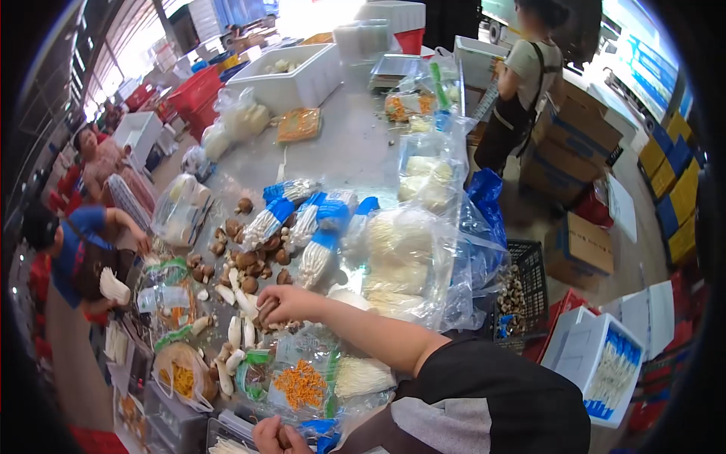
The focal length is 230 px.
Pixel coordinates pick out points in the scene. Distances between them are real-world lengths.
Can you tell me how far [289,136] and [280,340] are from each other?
2.534 feet

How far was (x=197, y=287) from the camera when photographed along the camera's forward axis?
0.646 metres

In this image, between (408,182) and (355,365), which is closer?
(355,365)

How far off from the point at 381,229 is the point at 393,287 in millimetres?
134

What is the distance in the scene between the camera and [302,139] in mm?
894

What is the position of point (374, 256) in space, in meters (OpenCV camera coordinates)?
(0.034, 0.070, 0.509)

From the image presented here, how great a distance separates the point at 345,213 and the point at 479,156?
3.418 feet

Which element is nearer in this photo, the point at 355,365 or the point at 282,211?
the point at 355,365

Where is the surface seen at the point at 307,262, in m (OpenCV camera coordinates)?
(-0.126, 0.091, 0.557)

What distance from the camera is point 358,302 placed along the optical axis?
491mm

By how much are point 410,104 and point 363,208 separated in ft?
1.728

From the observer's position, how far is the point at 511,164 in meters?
1.550

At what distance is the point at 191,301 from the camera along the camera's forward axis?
0.590 metres

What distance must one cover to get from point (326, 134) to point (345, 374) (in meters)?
0.892

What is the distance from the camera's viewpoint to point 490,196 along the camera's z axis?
74.8 cm

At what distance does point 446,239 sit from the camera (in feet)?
1.543

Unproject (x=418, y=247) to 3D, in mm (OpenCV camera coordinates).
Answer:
(125, 46, 472)

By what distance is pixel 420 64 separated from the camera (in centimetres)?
97.9

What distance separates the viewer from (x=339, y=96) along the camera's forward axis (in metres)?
1.107

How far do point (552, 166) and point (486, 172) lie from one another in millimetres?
932
